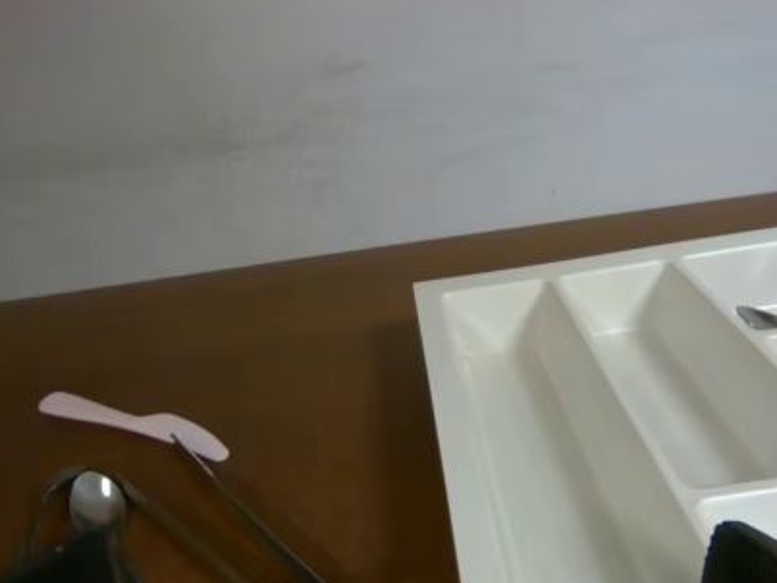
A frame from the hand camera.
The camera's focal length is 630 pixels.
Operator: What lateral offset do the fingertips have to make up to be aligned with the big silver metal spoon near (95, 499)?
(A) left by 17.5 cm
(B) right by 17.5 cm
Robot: A
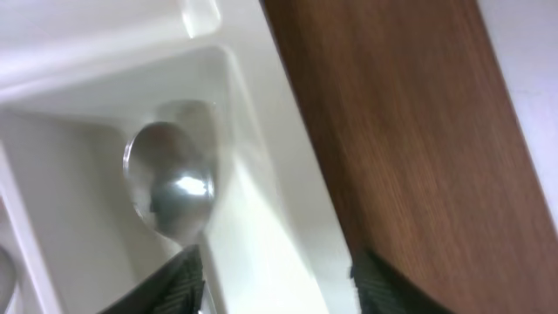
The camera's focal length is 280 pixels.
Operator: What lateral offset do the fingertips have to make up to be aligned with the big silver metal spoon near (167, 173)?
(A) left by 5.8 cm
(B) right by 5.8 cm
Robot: A
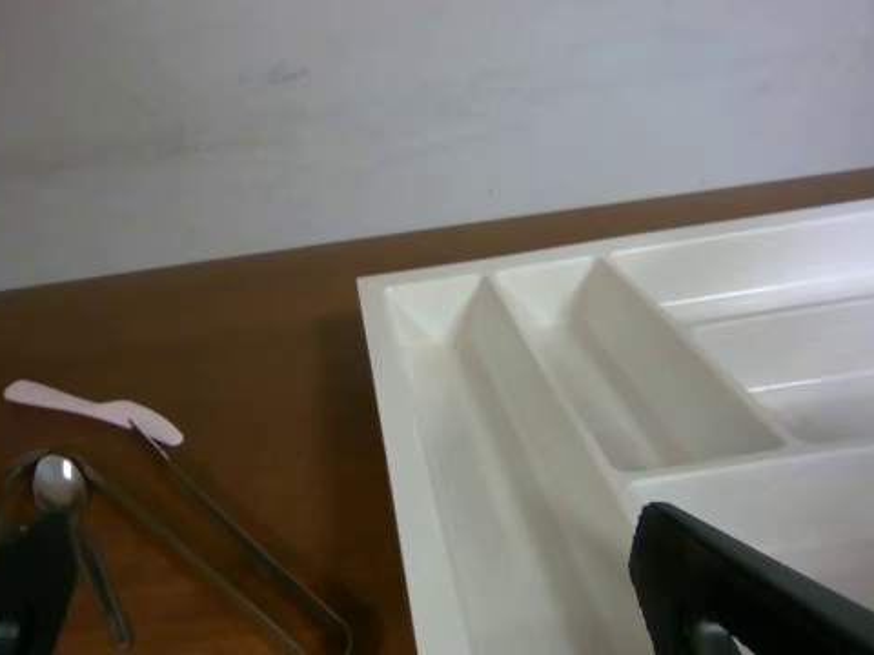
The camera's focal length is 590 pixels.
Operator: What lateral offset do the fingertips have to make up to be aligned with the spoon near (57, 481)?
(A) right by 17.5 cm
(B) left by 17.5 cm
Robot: B
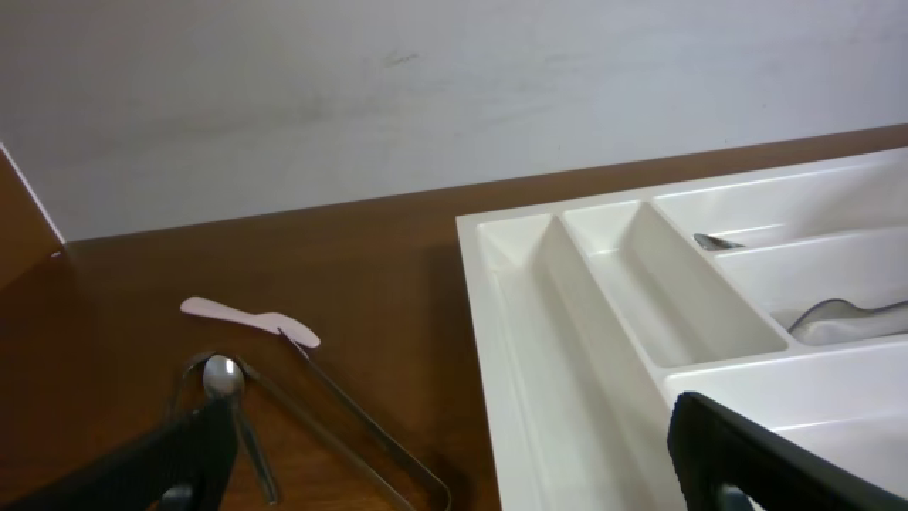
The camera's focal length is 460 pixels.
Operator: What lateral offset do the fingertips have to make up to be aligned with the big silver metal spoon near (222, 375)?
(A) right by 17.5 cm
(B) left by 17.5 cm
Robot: B
